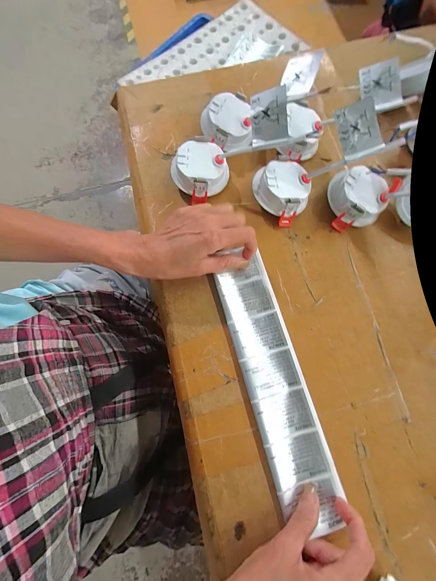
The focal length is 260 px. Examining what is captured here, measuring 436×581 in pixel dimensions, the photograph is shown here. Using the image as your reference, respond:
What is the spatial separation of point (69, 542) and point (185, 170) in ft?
1.15

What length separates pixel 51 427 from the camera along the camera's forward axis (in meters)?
0.18

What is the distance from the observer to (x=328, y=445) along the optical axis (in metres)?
0.26

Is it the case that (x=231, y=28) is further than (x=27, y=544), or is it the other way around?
(x=231, y=28)

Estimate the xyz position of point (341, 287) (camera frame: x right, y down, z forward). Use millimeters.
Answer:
(144, -3, 304)

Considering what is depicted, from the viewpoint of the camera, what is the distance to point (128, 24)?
1.58m

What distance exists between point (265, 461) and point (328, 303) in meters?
0.18

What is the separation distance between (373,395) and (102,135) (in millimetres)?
1661

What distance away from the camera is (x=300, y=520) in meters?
0.23

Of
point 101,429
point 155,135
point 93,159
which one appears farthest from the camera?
point 93,159

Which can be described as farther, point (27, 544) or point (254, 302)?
point (254, 302)

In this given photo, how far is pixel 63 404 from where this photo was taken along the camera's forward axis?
209 mm

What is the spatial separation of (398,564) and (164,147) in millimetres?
516

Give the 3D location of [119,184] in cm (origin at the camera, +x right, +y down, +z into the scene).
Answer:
(-48.7, -52.4, 128.8)

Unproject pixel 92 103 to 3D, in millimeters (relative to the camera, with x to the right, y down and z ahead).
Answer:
(-677, -1013, 1408)

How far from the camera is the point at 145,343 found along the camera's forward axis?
413 mm

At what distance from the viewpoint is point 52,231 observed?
10.47 inches

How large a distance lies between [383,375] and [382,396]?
0.02m

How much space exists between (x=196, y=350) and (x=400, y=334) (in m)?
0.23

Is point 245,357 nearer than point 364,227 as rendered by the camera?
Yes

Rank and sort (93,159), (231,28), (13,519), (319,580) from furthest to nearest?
(93,159) → (231,28) → (319,580) → (13,519)

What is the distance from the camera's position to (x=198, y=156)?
31.6 cm

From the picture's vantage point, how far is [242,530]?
24.4 cm
